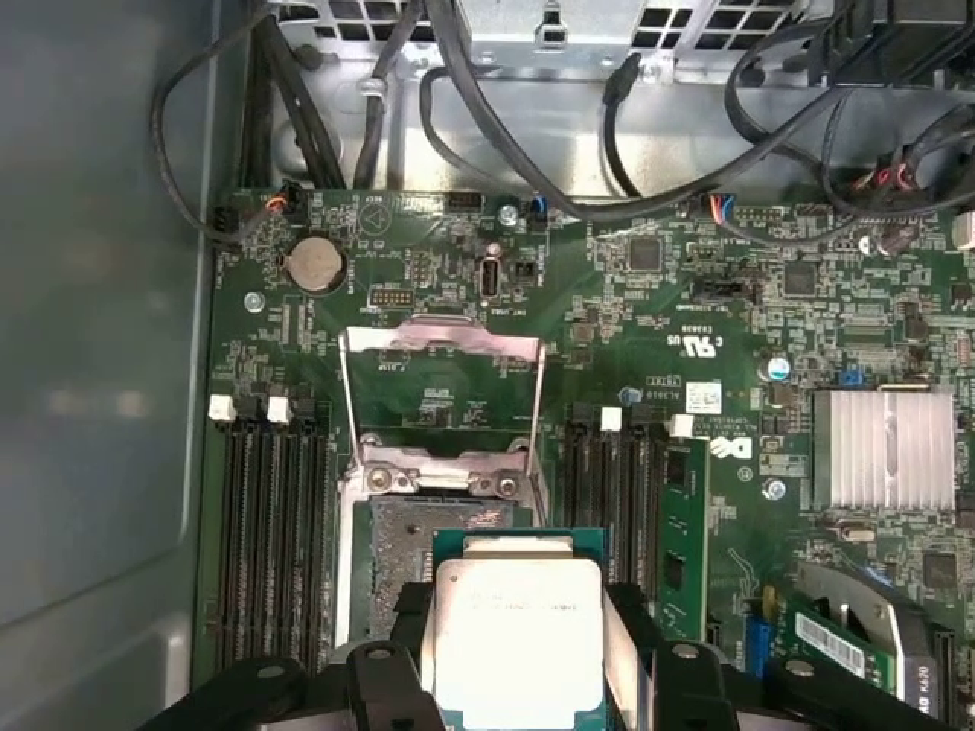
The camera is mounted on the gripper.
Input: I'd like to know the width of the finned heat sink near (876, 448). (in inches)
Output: Around 1.8 inches, I'd say.
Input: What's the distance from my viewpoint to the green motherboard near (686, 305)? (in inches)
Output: Roughly 8.9 inches.
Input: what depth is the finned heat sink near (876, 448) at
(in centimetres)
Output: About 20.9 centimetres.
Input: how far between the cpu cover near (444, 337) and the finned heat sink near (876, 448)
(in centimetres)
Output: ~15.8 centimetres
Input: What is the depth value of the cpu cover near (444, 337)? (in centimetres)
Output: Around 22.3 centimetres.
